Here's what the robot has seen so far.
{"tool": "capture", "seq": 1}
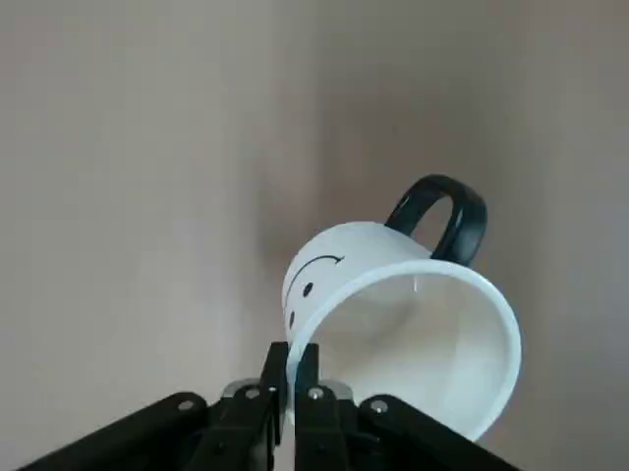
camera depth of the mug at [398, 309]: 21.2 centimeters
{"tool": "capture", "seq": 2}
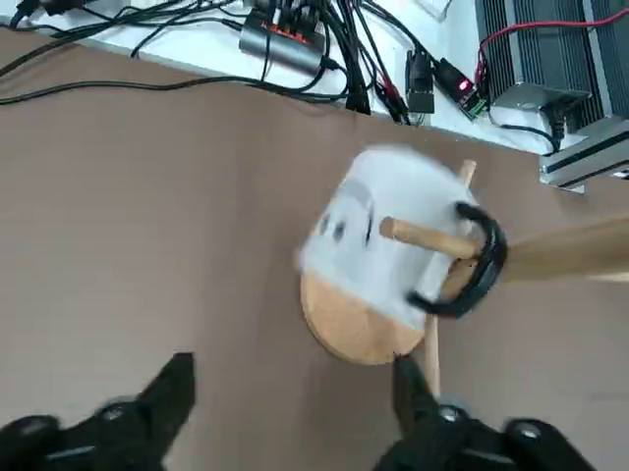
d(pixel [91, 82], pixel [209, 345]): 29.5 centimeters
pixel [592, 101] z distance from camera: 48.9 centimeters
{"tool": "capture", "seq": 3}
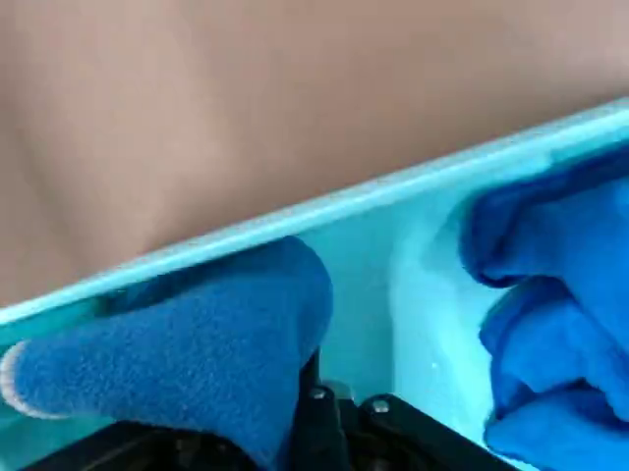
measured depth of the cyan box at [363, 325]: 21.1 centimeters
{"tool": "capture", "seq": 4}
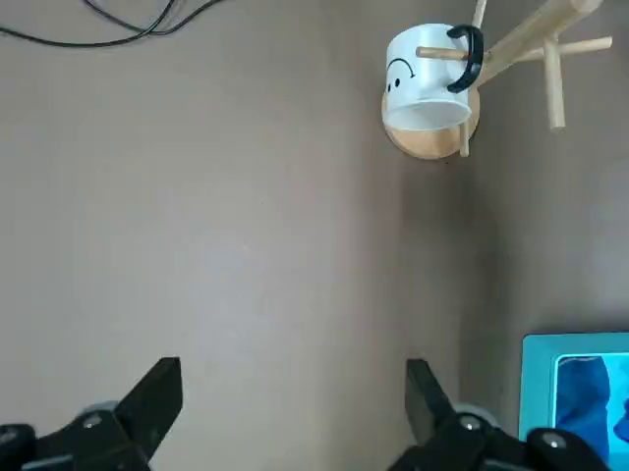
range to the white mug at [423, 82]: 37.9 centimeters
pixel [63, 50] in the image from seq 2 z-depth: 39.1 centimeters
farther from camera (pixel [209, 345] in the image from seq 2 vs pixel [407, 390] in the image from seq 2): pixel [209, 345] in the image from seq 2
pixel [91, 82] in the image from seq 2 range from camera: 38.9 centimeters
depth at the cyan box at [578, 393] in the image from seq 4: 60.5 centimeters
